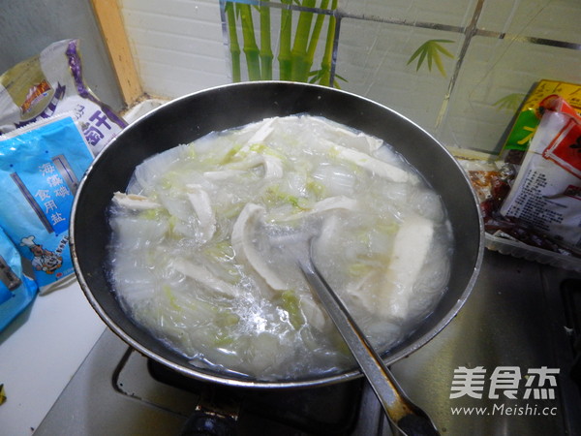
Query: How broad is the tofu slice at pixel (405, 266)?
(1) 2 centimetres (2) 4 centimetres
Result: 1
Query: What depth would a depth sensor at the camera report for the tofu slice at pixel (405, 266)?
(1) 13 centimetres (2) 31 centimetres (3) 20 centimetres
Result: 2
